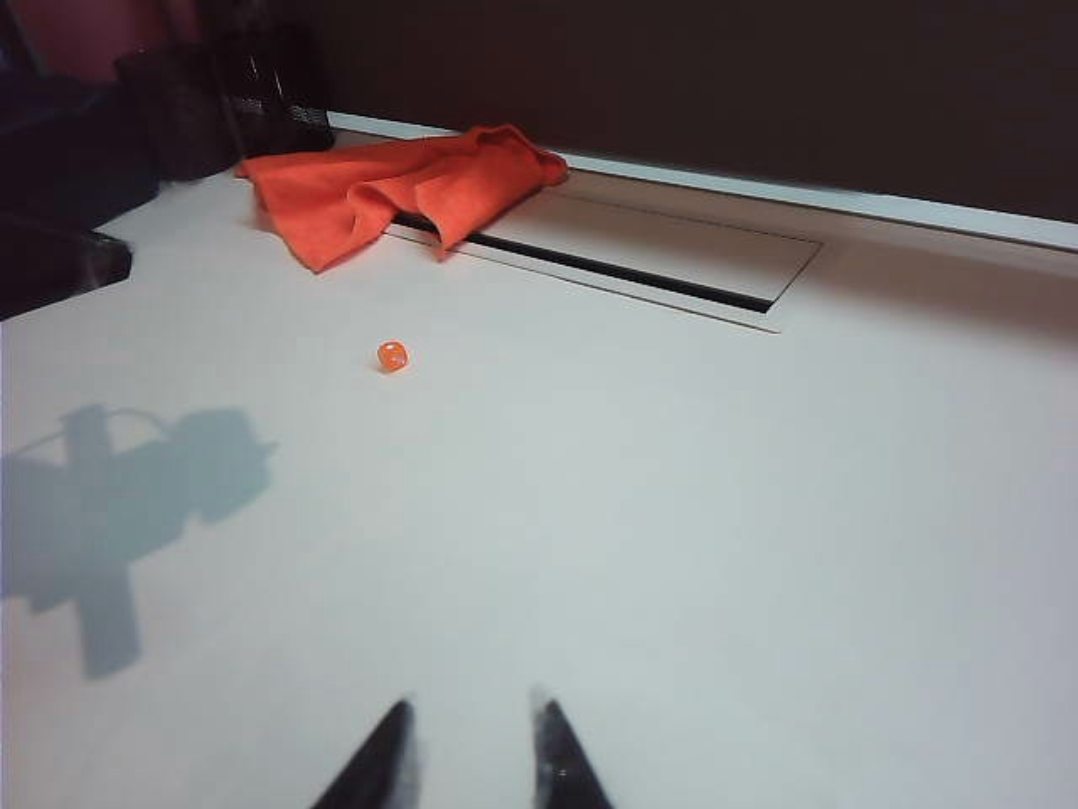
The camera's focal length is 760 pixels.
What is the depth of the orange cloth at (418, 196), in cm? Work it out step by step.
True size ~ 22.5 cm
Opposite edges: (269, 217), (565, 176)
Size in pixels = sqrt((565 - 269)**2 + (217 - 176)**2) = 299 px
Distance = focal length * true size / size in pixels = 760 * 22.5 / 299 = 57.2 cm
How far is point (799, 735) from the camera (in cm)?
24.0
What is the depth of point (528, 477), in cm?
34.3
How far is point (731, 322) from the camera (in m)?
0.424
